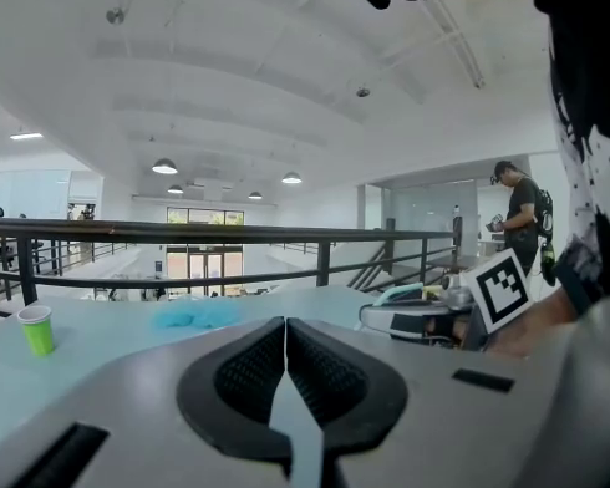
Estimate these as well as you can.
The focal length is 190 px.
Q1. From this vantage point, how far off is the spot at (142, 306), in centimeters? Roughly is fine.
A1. 50 centimeters

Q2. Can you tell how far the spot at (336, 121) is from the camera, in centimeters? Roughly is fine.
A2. 447 centimeters

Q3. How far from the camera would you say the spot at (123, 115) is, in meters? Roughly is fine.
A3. 2.74 meters

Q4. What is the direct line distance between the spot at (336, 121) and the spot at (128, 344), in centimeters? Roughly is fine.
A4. 561 centimeters

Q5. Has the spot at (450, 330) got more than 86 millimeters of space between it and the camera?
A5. yes

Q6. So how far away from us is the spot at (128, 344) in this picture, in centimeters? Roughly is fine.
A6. 31 centimeters

